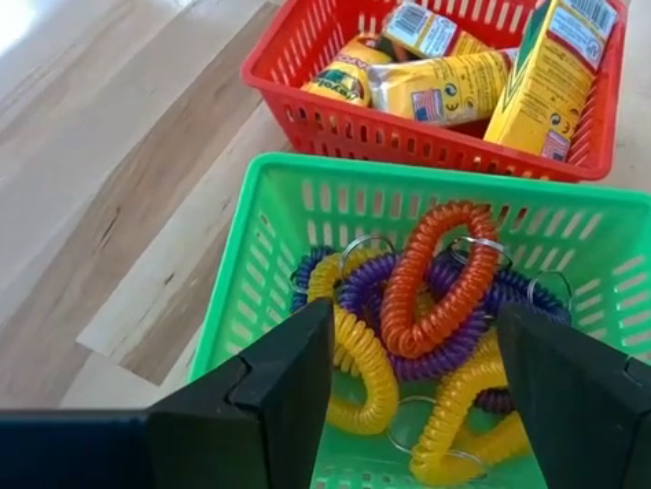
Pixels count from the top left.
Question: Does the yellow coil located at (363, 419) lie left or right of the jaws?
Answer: left

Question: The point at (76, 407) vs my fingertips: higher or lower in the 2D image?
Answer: lower

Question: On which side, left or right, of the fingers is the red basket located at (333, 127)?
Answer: left

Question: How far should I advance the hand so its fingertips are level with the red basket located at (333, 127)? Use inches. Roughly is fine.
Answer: around 4 in

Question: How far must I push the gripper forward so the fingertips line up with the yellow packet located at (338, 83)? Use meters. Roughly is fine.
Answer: around 0.12 m

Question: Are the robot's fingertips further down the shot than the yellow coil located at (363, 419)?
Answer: no

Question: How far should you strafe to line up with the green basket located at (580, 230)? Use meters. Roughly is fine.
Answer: right 0.07 m

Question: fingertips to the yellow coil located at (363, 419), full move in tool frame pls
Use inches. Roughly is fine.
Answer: left 1 in, down 2 in, forward 1 in

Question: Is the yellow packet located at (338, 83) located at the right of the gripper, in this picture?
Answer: no

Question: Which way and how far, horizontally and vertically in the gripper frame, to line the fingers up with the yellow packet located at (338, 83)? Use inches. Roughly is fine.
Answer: left 1 in, up 2 in

